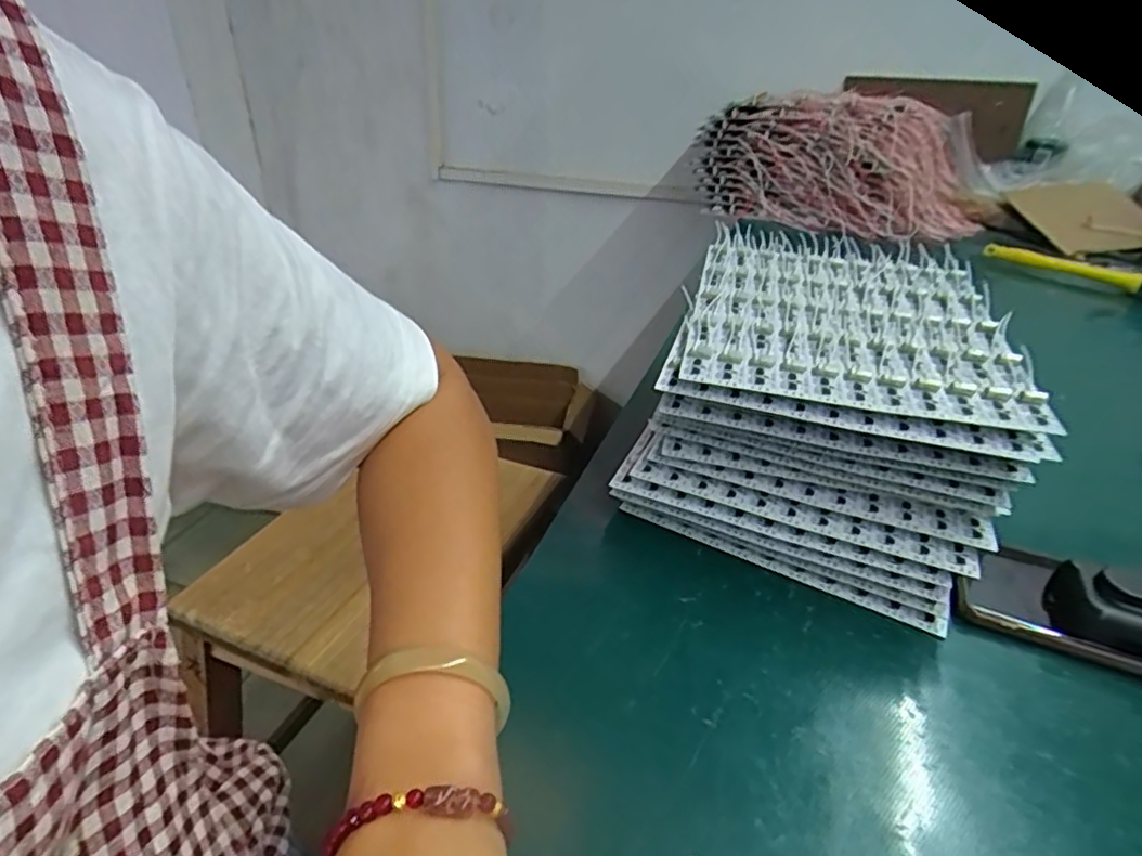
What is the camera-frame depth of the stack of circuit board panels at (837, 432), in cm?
47.5
